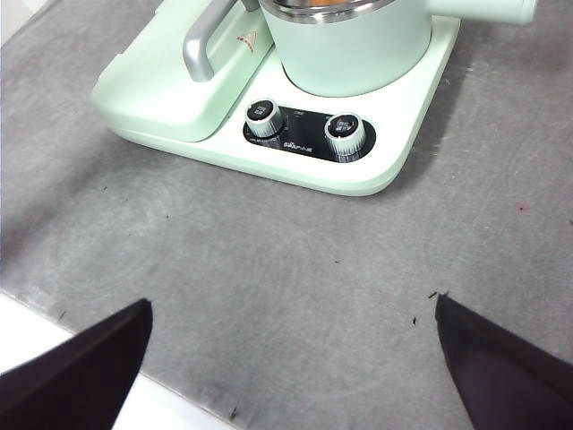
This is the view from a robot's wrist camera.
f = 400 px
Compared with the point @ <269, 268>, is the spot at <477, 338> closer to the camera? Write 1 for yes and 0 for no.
1

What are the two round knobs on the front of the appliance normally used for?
Adjusting the appliance's settings.

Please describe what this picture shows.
A pale green electric cooking appliance with two control knobs rests on a grey, speckled surface, with dark gripper fingers visible at the lower edge.

